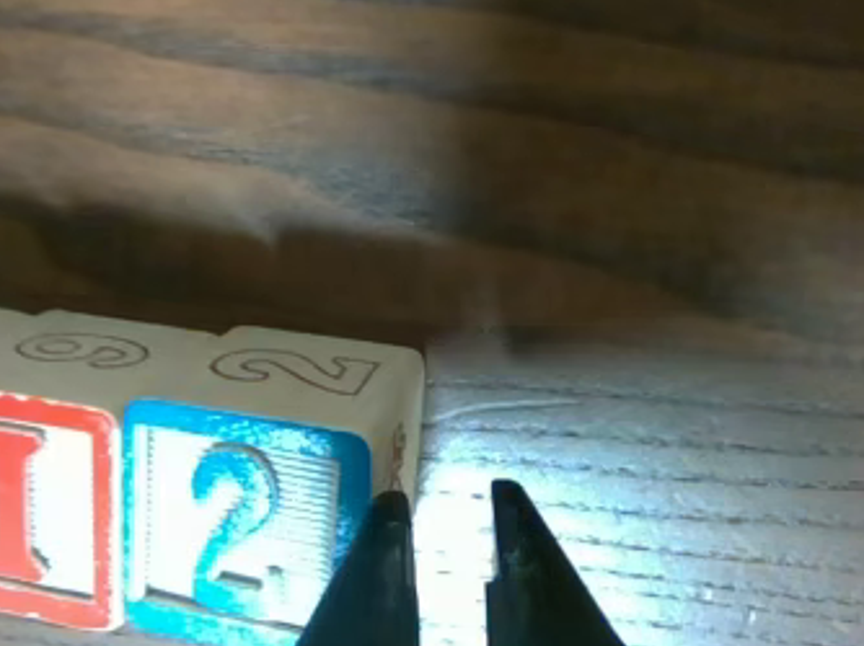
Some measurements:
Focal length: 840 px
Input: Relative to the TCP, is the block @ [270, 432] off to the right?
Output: No.
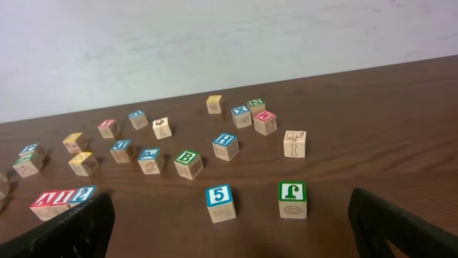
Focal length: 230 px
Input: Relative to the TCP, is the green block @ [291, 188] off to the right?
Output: Yes.
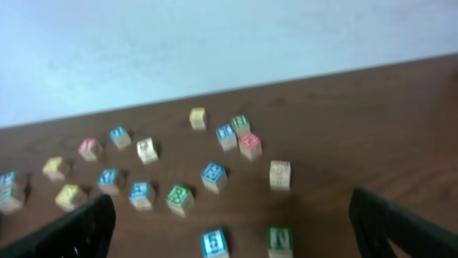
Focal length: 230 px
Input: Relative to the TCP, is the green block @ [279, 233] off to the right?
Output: Yes.
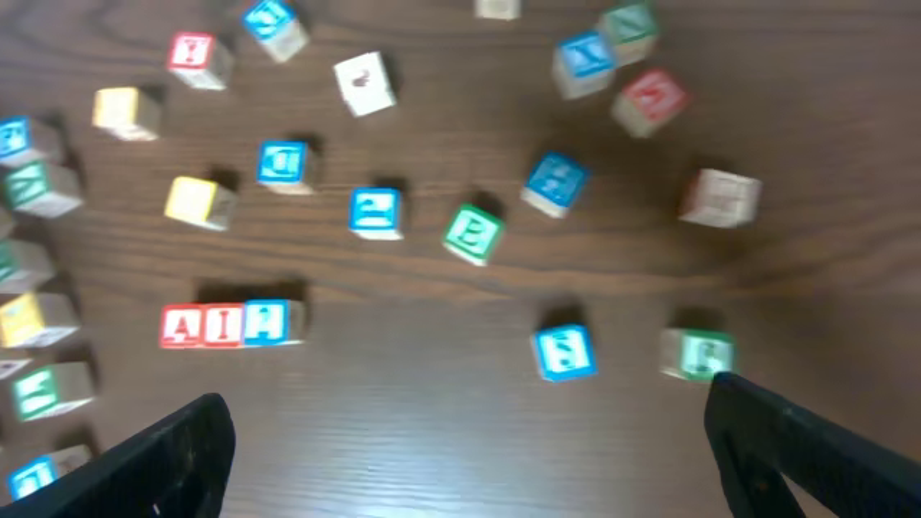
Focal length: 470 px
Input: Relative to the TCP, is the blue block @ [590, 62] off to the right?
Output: Yes.
